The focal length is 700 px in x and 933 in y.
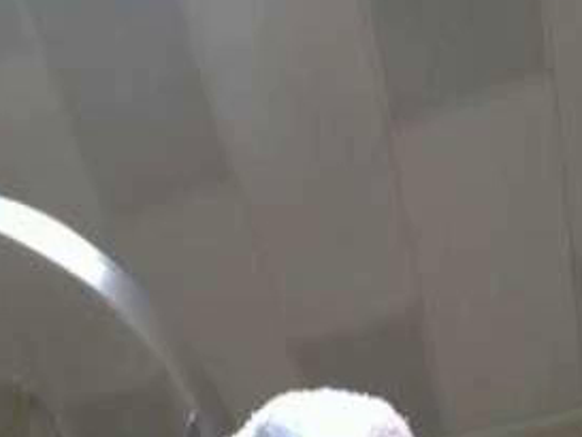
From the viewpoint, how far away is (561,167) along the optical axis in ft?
4.422

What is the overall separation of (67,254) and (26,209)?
0.083 metres

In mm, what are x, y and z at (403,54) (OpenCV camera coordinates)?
(209, -224, 1312)

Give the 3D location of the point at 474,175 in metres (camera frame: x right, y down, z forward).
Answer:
(0.360, -0.060, 1.375)

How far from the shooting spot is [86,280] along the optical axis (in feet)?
3.600

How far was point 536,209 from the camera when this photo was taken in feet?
4.541

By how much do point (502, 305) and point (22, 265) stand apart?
1059 millimetres

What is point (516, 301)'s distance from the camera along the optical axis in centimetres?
146.0

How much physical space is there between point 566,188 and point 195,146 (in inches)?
28.98

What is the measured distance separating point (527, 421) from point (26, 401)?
3.591 feet

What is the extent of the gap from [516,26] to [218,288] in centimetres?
72.9

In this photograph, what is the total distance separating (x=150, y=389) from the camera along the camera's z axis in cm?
164.3

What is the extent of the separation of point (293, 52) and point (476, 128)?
0.365 metres

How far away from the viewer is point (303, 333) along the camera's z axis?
1552 mm

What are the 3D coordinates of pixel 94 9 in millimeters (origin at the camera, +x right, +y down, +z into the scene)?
(-373, -295, 1360)

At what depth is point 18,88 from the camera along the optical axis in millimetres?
1437

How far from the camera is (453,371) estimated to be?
153.9 cm

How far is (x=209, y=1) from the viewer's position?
132.5 cm
